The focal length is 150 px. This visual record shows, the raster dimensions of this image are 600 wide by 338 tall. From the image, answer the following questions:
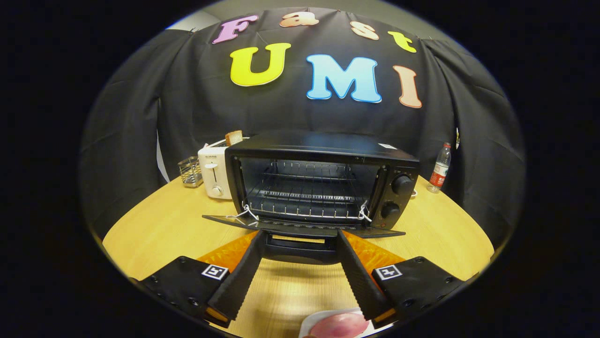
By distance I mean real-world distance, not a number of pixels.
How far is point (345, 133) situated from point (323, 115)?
12.9 cm

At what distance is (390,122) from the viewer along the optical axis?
0.589 m

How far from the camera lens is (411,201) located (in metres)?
0.368

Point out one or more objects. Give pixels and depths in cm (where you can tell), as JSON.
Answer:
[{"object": "white pop-up toaster", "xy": [215, 172], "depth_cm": 30.7}, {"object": "wooden table", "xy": [159, 230]}, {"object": "plastic water bottle", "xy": [439, 169]}, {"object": "white plate", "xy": [311, 322]}, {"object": "bread slice", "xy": [234, 137]}, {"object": "wire rack", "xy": [305, 197]}]

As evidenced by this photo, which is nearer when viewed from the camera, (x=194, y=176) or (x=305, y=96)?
(x=194, y=176)

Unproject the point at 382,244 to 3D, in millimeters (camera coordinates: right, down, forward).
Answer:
(149, 161, 225)

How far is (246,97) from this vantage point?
552mm

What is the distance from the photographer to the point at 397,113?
56.9 cm

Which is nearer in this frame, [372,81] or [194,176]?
[194,176]

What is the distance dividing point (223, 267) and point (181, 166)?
48.2 cm

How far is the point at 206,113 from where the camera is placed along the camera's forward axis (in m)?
0.562

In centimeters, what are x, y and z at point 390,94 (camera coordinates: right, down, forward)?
(40.7, -41.7, 53.6)

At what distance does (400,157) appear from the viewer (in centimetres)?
20.0

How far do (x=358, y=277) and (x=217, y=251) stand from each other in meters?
0.105

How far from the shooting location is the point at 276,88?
1.778 feet

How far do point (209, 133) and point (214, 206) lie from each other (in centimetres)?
48.9

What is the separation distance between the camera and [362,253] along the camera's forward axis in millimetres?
92

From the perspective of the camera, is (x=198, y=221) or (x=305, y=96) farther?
(x=305, y=96)
